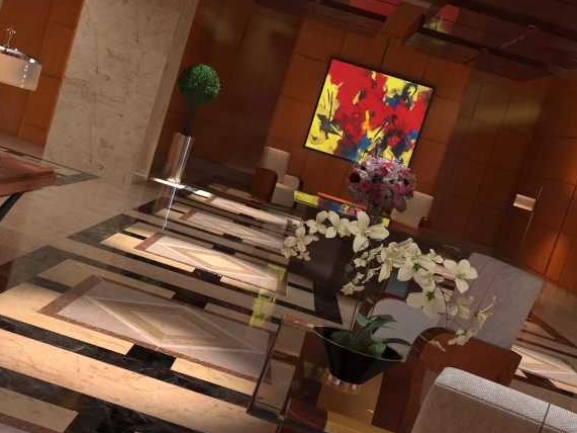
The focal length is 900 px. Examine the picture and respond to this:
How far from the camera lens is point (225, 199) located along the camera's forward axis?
14353 mm

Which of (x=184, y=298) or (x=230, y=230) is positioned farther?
(x=230, y=230)

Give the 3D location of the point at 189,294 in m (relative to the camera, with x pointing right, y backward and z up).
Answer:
(-0.70, -6.32, -0.56)

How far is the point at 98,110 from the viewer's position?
12.2m

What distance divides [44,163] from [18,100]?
9.10ft

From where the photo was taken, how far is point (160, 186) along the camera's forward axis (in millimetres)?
13208

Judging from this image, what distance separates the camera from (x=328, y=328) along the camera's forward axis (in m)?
3.36

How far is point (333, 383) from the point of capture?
3.19 metres

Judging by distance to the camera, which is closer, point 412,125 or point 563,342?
point 563,342

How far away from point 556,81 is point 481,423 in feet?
59.3

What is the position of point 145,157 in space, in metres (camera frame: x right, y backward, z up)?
(-2.07, -12.82, 0.85)

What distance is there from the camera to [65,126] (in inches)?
482

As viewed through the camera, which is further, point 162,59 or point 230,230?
point 162,59

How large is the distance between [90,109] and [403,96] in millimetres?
6667

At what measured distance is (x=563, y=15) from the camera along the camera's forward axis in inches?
388

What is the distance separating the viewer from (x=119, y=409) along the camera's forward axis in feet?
12.0

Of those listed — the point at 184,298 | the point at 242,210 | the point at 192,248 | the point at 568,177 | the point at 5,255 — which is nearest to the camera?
the point at 5,255

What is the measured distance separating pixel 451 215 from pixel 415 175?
258 centimetres

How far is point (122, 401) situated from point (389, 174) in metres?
5.39

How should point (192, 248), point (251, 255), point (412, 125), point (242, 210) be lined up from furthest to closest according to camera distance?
1. point (412, 125)
2. point (242, 210)
3. point (251, 255)
4. point (192, 248)

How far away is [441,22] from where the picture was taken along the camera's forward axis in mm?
12281

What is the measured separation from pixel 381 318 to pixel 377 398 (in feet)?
1.01

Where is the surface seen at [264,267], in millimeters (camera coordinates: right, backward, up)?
(-236, -8639, -493)
